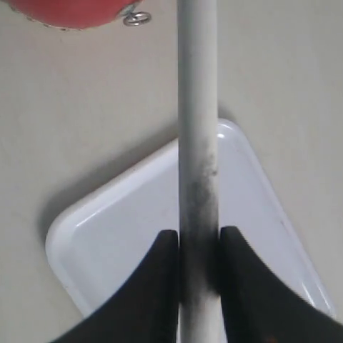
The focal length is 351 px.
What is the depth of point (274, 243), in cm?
35.5
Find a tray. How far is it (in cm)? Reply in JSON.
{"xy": [111, 232], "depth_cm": 28.7}
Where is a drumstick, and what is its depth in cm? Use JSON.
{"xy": [198, 106], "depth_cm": 10.2}
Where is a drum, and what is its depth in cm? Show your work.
Pixel: (71, 11)
Edges: (24, 15), (150, 15)
Span in the image = 150 - 24 = 126 px
Real span ~ 8.6 cm
Depth = focal length * real span / span in the image = 351 * 8.6 / 126 = 24.0 cm
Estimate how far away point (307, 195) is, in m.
0.376
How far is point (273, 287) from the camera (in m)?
0.080
